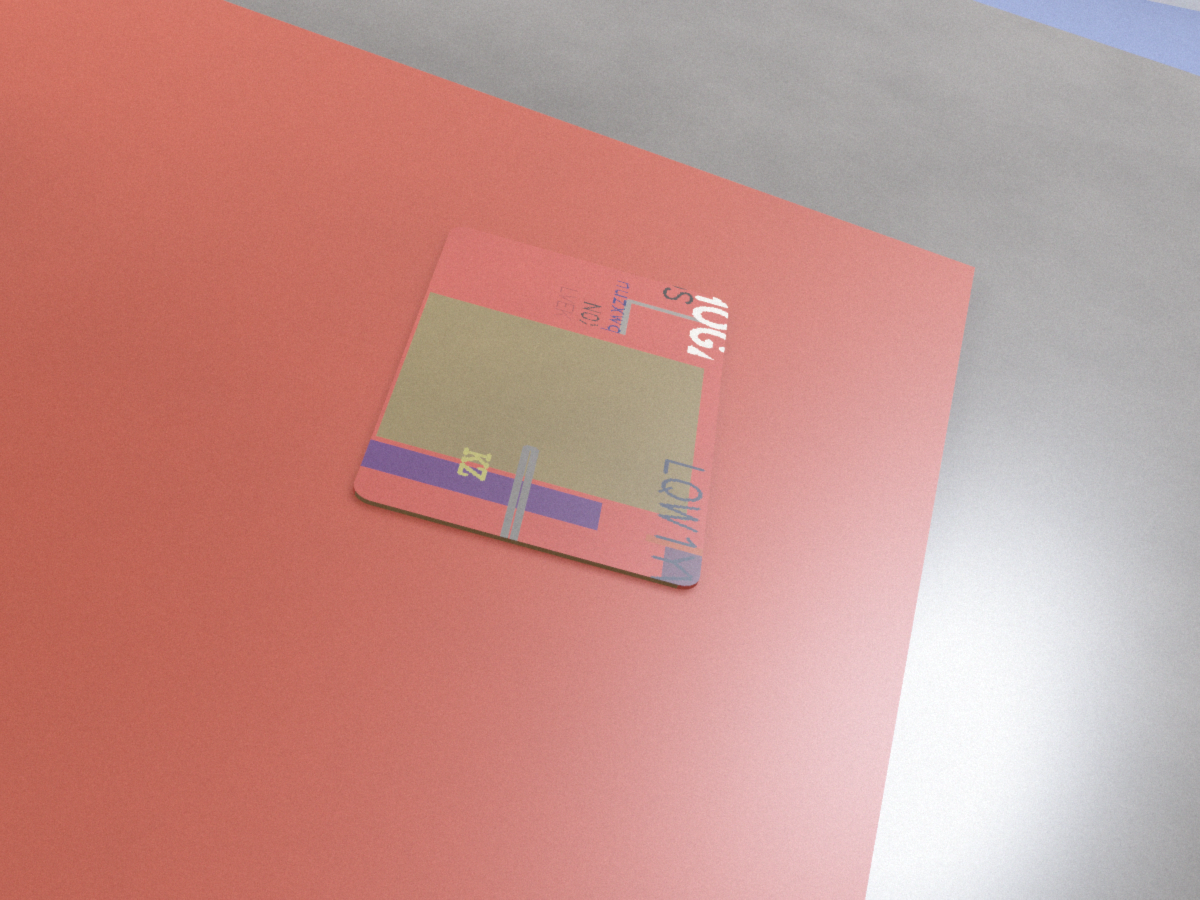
Q: Estimate the camera's range to the card at (555, 409). In millimeters, please.
A: About 299 mm.
Q: camera-to-point (875, 140) minus camera-to-point (923, 700)? In millimeters, please.
A: About 155 mm.
Q: How much farther from the viewer is point (484, 318) than point (523, 635)? In millimeters, please.
A: About 60 mm.
Q: From the camera, how far is point (273, 424)? In millimeters, please.
A: About 278 mm.
Q: Depth to point (522, 499), please. In millimeters, please.
A: About 278 mm.
Q: how far is it the card at (555, 409) to point (522, 499)
In millimeters, please.
A: About 26 mm.
